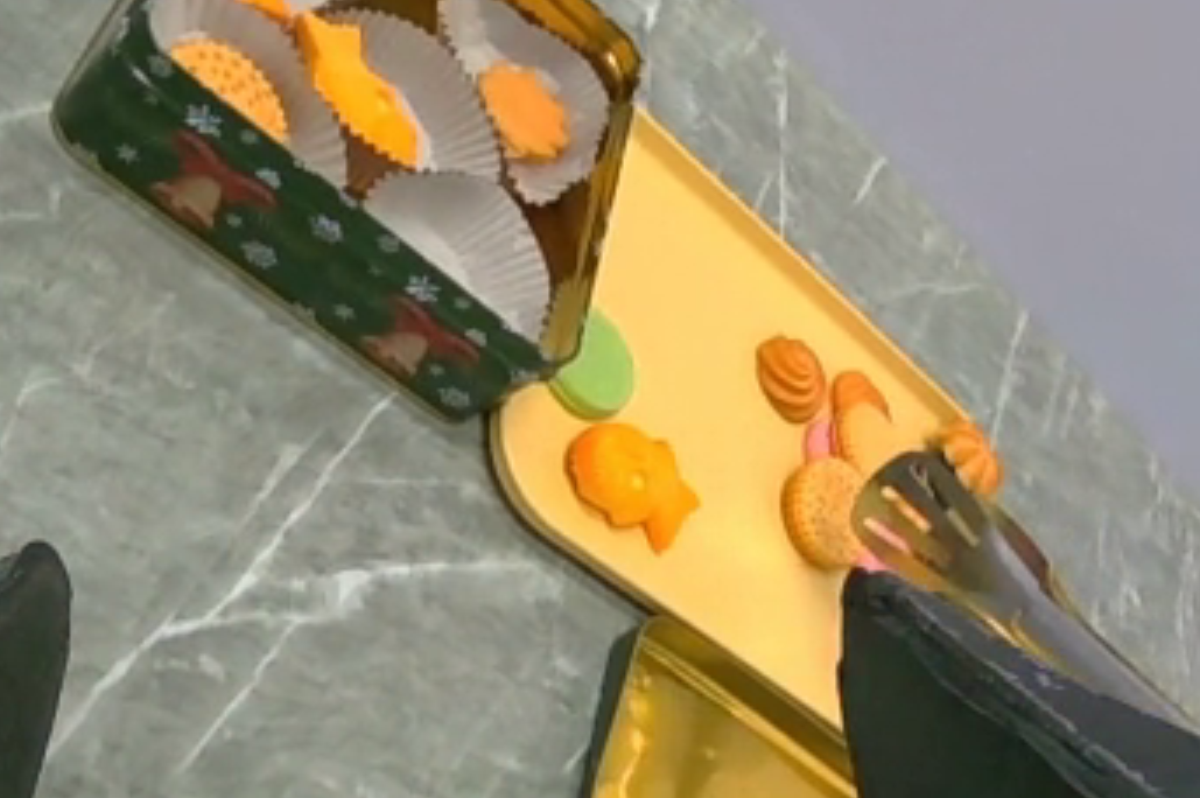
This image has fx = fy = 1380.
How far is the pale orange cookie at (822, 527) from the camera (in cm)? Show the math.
Real size ≈ 4.6 cm
Endpoints: (822, 460), (822, 568)
Apparent size = 568 − 460 = 108 px
Depth = focal length × real size ÷ apparent size = 1380 × 4.6 ÷ 108 = 58.8 cm
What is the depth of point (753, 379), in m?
0.60
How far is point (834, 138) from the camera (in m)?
0.75
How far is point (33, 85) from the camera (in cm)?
40.2
